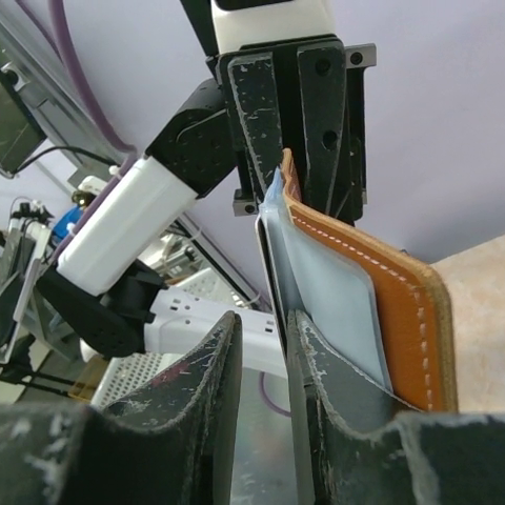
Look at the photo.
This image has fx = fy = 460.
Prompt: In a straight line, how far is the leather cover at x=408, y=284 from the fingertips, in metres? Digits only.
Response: 0.066

